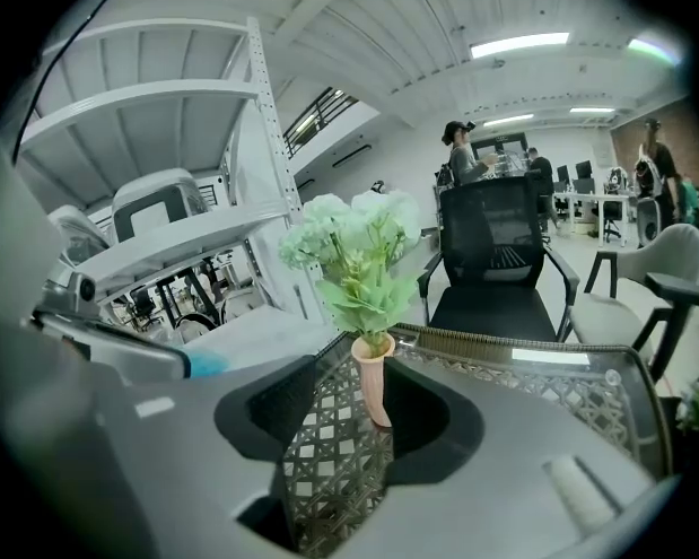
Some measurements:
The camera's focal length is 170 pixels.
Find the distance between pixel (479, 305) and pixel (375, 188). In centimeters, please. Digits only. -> 389.2
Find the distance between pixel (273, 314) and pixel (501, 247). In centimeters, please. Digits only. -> 114.6
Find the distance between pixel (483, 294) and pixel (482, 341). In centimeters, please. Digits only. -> 61.0
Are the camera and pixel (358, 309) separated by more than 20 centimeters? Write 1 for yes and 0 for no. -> 0
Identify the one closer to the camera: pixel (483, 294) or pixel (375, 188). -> pixel (483, 294)
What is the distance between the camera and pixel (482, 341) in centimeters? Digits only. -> 26.0
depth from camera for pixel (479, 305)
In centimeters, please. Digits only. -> 65.4
